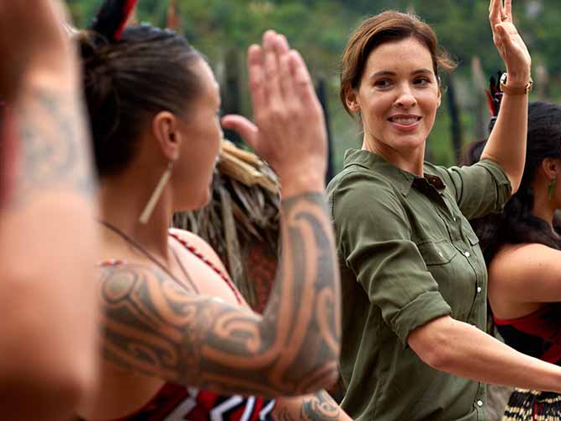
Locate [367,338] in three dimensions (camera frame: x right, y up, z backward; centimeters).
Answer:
(22, -32, -286)

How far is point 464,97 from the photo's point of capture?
17241 mm

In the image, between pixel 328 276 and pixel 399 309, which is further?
pixel 399 309

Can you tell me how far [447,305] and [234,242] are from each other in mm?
2664

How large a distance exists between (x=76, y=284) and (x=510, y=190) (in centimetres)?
243

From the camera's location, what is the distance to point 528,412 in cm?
378

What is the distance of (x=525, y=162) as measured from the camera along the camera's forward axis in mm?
3659

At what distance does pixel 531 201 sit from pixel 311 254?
2125mm

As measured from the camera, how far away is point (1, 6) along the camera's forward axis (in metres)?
1.31

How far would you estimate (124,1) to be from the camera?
1.94 metres

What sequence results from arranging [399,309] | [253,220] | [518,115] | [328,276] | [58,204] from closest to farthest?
[58,204] → [328,276] → [399,309] → [518,115] → [253,220]

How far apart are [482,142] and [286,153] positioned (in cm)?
219

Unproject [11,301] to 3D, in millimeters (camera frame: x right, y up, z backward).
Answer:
(-264, -89, -1136)

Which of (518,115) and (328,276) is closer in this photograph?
(328,276)

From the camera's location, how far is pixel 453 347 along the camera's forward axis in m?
2.62

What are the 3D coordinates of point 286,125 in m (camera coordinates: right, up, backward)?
(0.01, 0.13, -1.80)

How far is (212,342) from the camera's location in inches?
67.5

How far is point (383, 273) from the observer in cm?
270

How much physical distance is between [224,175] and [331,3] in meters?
16.7

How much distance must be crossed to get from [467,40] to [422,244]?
19052mm

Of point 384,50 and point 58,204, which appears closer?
point 58,204

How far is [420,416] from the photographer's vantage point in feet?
9.28

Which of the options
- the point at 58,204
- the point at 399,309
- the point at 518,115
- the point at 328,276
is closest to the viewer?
the point at 58,204
